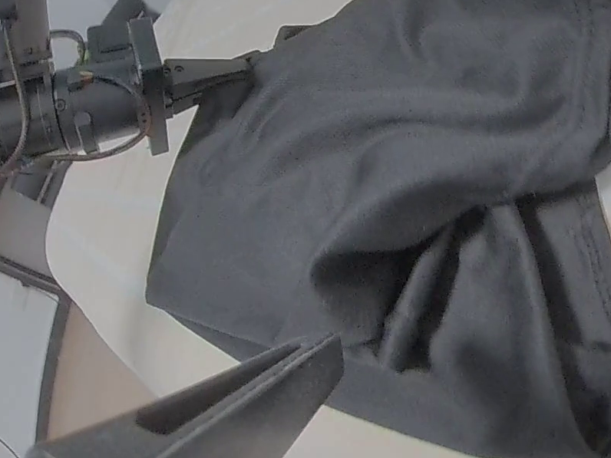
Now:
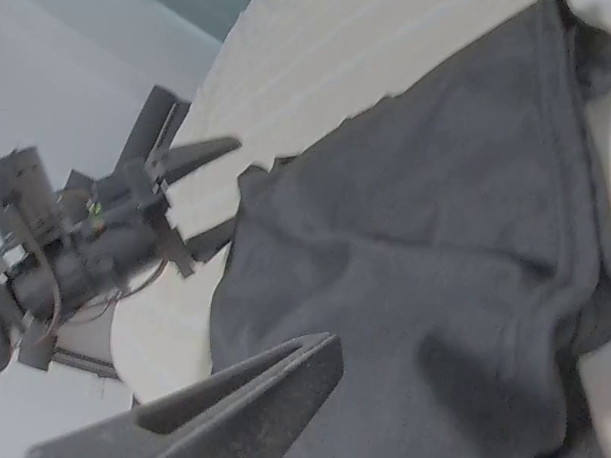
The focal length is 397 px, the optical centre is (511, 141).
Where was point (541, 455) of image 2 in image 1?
[553, 282]
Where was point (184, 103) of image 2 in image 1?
[153, 12]
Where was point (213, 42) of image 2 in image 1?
out of view
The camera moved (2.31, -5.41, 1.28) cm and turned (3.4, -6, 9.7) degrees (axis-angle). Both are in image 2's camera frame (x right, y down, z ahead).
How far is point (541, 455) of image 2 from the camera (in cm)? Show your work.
In image 1: (553, 282)
Lens distortion: too large to triangulate
Depth ≈ 10.6 cm
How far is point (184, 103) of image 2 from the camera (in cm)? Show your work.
In image 1: (153, 12)
Lens distortion: too large to triangulate
Depth ≈ 189.3 cm
